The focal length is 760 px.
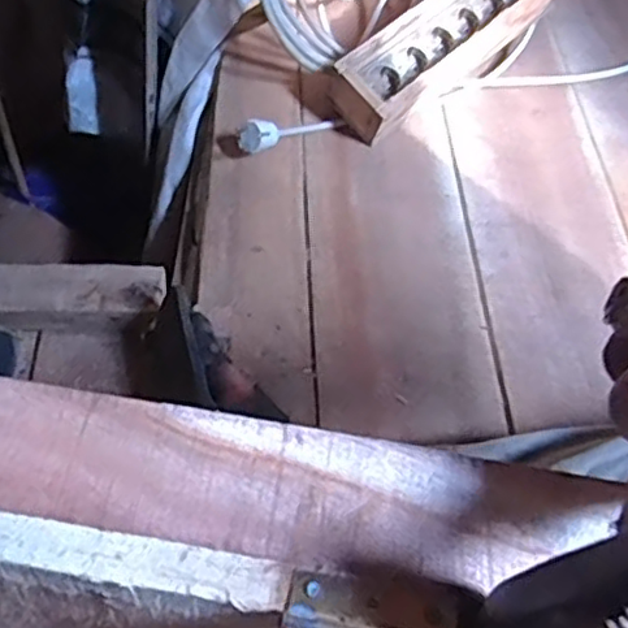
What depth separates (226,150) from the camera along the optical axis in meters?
0.861

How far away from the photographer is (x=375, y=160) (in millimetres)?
875

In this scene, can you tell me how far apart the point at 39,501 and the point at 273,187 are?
620mm

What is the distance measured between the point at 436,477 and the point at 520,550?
3.4 cm

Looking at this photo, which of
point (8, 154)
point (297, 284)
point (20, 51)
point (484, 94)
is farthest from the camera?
point (8, 154)

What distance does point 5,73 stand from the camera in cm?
108.5

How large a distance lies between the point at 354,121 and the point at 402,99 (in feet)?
0.254

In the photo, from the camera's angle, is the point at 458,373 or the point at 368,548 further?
the point at 458,373

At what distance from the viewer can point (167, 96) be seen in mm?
986

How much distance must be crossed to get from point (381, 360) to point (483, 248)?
179 mm

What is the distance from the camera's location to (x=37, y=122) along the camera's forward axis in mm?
1134

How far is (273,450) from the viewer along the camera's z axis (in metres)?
0.269

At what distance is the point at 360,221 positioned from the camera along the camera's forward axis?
830mm

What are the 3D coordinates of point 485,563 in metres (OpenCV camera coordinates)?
(0.054, 0.078, 0.255)

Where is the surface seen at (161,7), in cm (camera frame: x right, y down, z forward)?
(-20.4, -41.1, 96.7)

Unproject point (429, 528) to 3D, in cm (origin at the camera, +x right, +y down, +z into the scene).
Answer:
(3.7, 6.8, 25.9)

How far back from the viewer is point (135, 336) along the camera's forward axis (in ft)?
2.439

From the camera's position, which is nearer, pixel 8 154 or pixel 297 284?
pixel 297 284

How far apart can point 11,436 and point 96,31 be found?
0.865 meters

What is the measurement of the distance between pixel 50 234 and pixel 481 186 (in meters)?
0.725

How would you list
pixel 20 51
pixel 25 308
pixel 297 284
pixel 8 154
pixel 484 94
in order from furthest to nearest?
pixel 8 154, pixel 20 51, pixel 484 94, pixel 297 284, pixel 25 308

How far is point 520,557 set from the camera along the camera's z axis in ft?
0.842

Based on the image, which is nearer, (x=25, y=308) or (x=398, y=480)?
(x=398, y=480)
